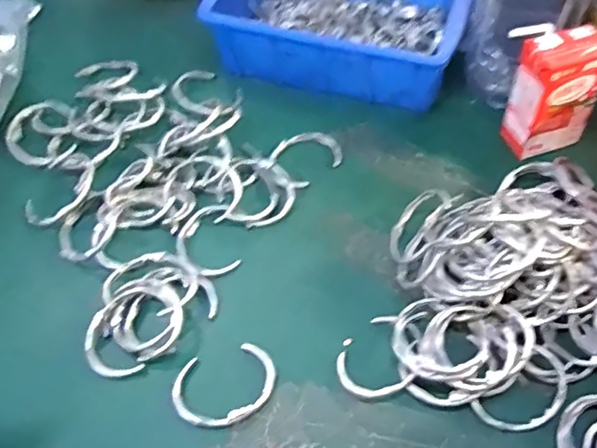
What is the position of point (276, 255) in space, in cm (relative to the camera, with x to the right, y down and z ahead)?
(-1.5, 2.7, 45.6)

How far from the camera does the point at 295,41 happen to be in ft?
1.698

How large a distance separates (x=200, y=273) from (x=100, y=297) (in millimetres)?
72

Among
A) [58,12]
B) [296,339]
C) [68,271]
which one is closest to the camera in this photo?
[296,339]

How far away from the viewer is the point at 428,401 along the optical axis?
14.22 inches

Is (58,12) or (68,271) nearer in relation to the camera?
(68,271)

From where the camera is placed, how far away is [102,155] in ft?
1.687

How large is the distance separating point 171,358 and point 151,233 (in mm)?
112

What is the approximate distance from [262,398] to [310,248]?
13.0 centimetres

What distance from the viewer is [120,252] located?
1.549 feet

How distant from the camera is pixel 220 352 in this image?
40.9cm

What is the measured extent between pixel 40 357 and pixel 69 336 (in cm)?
2.4

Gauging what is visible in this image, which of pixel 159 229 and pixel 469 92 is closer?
pixel 159 229

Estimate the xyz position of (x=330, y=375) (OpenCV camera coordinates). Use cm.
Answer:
(2.5, 11.1, 38.8)

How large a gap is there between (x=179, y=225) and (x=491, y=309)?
0.869ft

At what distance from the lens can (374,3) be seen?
0.611 m

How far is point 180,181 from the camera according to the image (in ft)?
1.623

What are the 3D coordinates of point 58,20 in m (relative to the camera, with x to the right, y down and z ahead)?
(-0.257, -0.224, 0.664)

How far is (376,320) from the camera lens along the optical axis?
0.405m

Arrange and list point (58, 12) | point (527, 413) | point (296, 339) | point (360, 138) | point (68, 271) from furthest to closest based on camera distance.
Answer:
point (58, 12), point (360, 138), point (68, 271), point (296, 339), point (527, 413)

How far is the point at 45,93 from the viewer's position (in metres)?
0.591

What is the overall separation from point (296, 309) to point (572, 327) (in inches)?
8.35

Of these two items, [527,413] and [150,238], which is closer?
[527,413]
